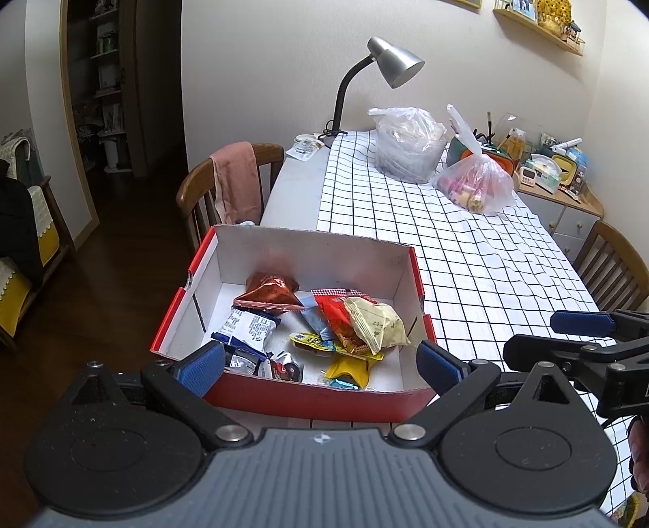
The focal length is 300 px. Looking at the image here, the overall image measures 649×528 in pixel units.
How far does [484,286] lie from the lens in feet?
1.692

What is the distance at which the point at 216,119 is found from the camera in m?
1.063

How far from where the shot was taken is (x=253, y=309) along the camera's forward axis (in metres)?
0.372

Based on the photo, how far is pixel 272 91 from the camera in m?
0.994

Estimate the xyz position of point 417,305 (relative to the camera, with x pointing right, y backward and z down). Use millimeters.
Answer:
(114, -343, 41)

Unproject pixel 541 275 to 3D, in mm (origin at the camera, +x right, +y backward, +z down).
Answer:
(502, -558, 10)

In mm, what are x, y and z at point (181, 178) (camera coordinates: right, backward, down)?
(-1145, -2230, -759)

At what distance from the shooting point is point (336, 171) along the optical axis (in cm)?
79.6

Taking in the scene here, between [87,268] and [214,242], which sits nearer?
[214,242]

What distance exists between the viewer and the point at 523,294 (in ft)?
1.658

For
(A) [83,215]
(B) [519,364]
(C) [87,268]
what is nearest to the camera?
(B) [519,364]

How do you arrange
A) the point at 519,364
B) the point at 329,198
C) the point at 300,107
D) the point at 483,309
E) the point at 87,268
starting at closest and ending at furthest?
the point at 519,364, the point at 483,309, the point at 329,198, the point at 300,107, the point at 87,268

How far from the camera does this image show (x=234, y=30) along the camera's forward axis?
32.42 inches

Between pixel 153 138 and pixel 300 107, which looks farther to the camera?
pixel 153 138

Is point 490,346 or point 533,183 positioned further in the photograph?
point 533,183

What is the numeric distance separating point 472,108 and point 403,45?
0.380m

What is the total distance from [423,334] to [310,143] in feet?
2.657

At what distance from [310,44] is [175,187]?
168.9cm

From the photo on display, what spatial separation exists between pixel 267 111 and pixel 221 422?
119.2cm

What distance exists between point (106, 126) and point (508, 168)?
3.293 meters

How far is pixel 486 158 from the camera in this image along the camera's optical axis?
0.668 m

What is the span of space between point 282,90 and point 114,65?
2.333m

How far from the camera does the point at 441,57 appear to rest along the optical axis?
87.5 centimetres
